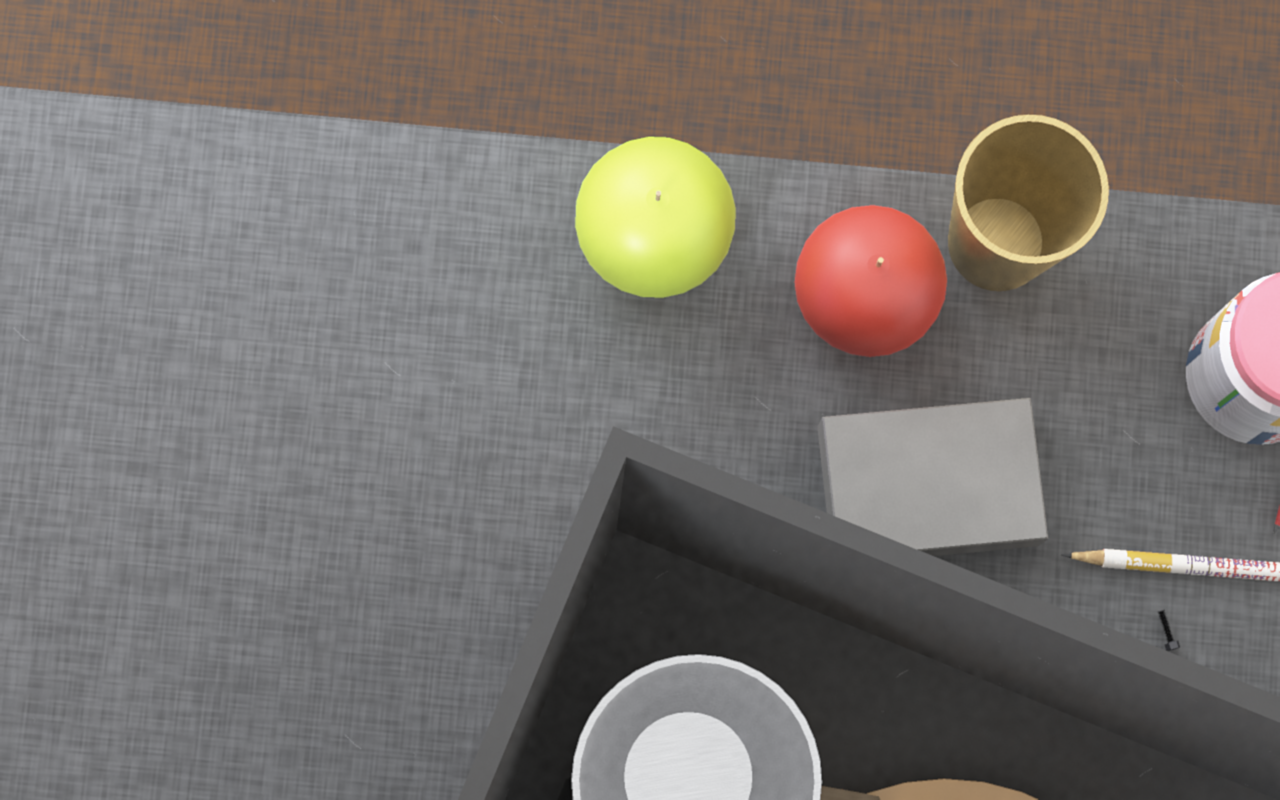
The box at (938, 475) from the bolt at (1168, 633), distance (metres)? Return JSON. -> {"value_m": 0.14}
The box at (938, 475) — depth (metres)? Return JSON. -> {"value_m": 1.31}
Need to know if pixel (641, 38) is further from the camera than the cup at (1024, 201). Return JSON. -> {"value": true}
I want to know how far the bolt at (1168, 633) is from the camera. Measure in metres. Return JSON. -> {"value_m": 1.32}
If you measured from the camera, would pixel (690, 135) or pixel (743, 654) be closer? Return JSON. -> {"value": "pixel (743, 654)"}
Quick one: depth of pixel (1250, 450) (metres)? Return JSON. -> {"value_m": 1.35}
